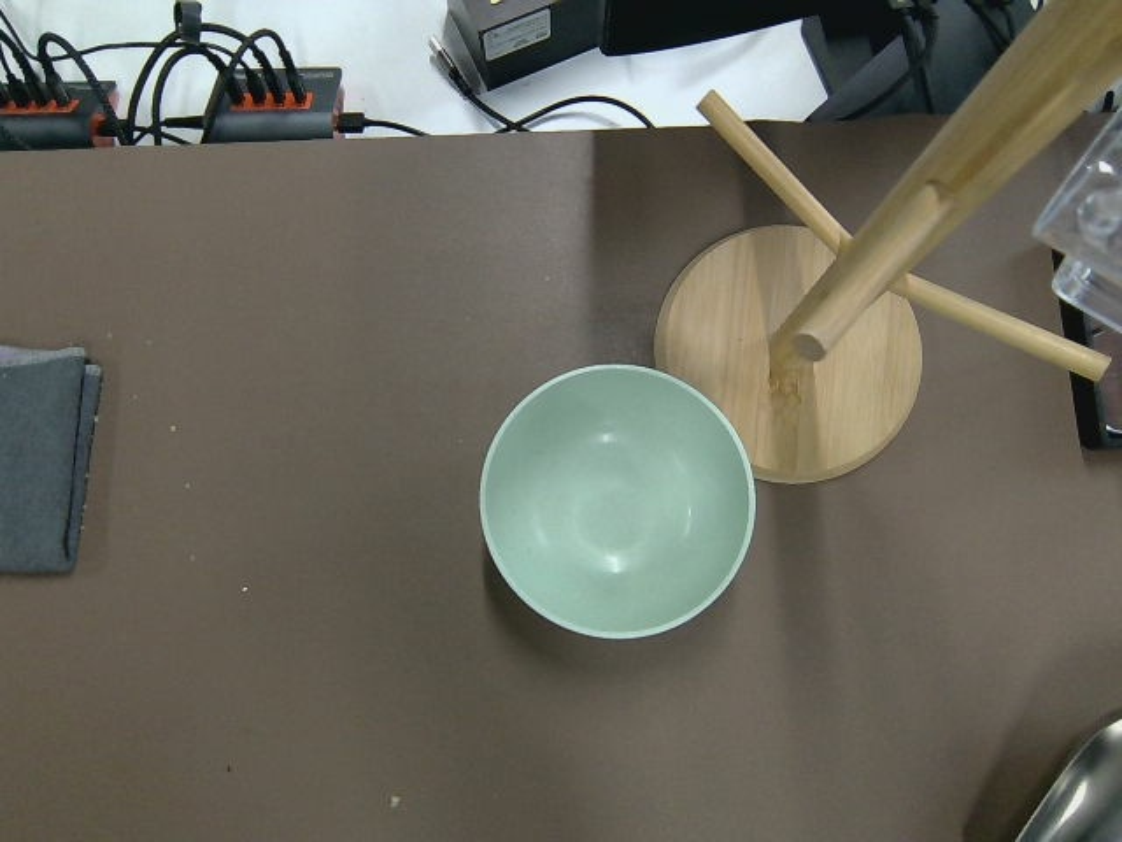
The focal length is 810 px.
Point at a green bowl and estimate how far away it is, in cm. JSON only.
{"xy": [617, 492], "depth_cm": 44.4}
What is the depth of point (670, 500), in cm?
43.9
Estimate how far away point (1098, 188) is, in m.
0.195
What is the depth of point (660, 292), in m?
0.478
